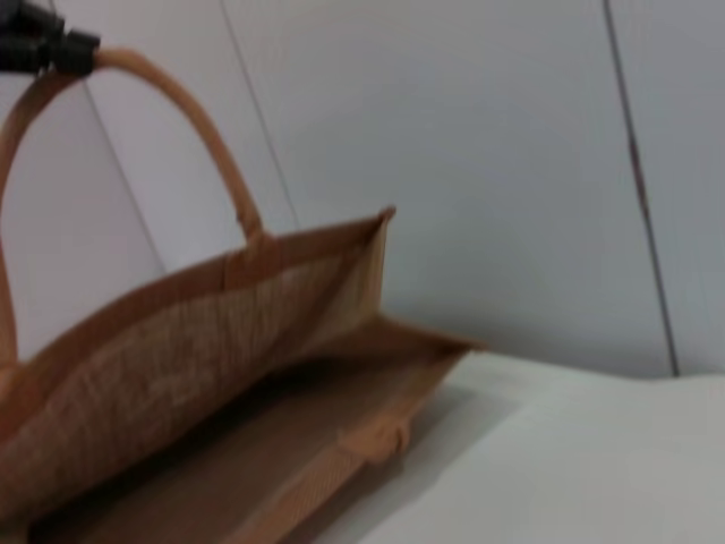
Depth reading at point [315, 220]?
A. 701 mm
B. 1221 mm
A. 701 mm
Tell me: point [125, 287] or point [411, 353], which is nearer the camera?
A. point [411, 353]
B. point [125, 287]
A. point [411, 353]
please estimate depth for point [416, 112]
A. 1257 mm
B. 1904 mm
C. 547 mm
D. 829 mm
C. 547 mm
